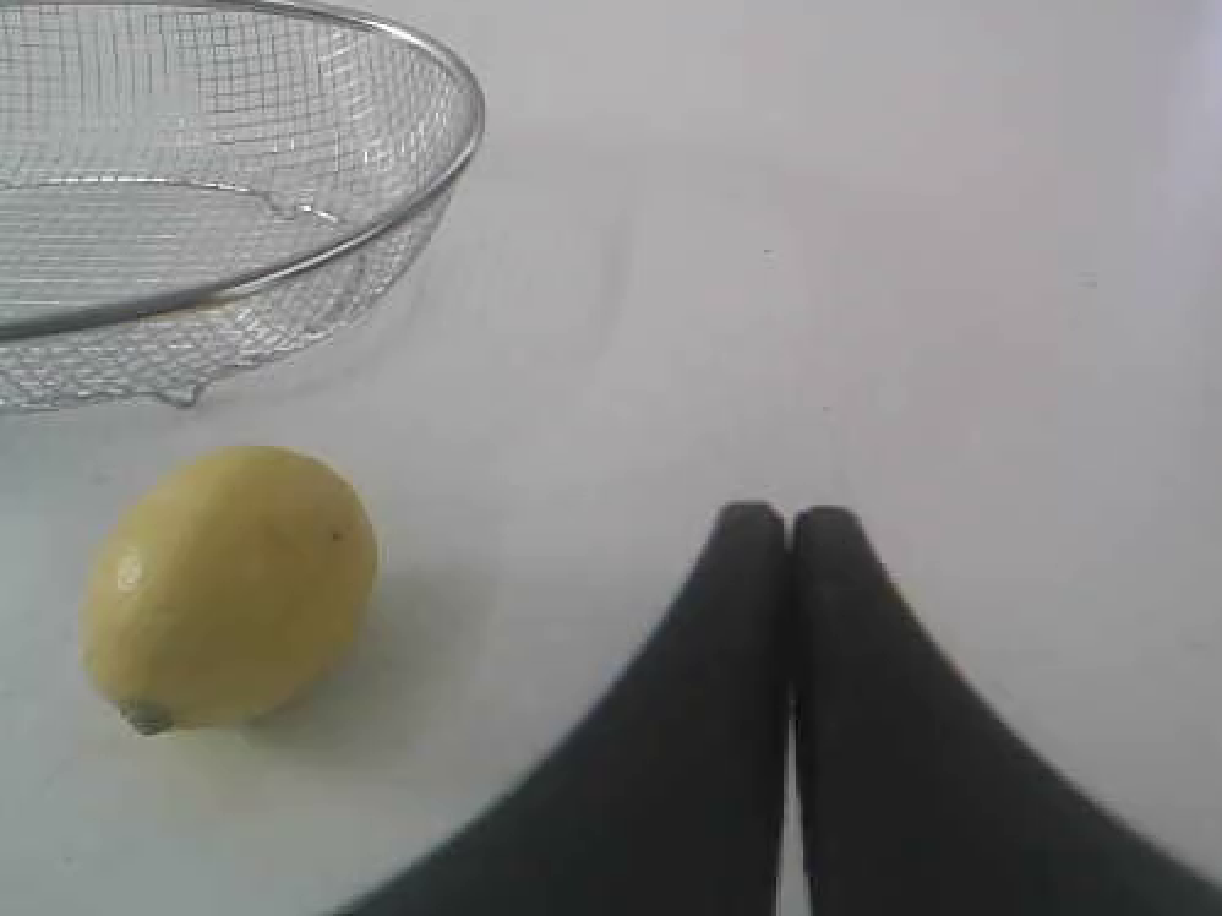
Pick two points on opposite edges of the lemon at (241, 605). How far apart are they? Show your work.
True size ≈ 5.4 cm
Edges: (139, 503), (314, 678)
Size in the image = √((314 - 139)² + (678 - 503)²) = 247 px
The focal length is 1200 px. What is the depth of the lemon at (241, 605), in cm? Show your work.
Distance = focal length · true size / size in the image = 1200 · 5.4 / 247 = 26.2 cm
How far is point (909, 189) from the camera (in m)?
0.48
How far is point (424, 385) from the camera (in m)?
0.38
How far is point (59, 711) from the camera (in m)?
0.28
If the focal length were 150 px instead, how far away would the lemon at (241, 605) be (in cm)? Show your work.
Distance = focal length · true size / size in the image = 150 · 5.4 / 247 = 3.3 cm
